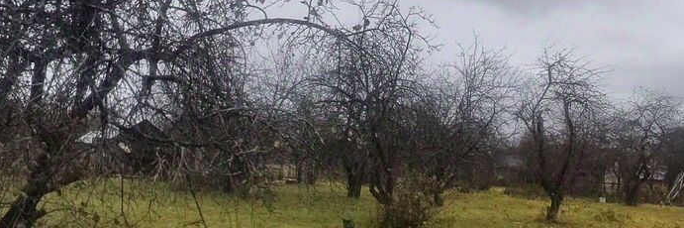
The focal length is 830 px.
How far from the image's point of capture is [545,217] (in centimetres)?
2205

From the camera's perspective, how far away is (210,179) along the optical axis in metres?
6.02

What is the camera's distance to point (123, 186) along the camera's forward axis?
5.65 metres

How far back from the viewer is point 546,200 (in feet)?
105

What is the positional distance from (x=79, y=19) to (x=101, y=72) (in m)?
0.71

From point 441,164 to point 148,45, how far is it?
52.6 feet

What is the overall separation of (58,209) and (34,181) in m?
0.90

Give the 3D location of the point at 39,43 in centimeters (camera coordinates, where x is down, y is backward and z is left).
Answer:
(-46, -533, 198)

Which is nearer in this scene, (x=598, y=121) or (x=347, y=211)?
(x=347, y=211)

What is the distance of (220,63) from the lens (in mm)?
6185

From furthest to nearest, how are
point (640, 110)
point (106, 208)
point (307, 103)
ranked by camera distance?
1. point (640, 110)
2. point (307, 103)
3. point (106, 208)

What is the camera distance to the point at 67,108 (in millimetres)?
5134

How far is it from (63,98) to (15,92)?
0.95 feet

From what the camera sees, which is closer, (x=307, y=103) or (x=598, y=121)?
(x=307, y=103)

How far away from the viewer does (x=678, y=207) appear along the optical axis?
38.6m

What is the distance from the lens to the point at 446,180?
70.0ft

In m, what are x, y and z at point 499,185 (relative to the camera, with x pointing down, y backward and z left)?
(3.62, -42.37, -7.95)

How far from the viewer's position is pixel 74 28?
5.74 metres

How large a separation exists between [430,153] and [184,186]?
1474 centimetres

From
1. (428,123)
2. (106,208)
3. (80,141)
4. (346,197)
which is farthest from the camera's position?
(346,197)

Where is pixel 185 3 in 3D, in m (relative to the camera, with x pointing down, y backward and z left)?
(-0.85, -6.31, 1.20)

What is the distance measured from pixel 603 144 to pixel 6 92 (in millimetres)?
30192

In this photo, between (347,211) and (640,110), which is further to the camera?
(640,110)
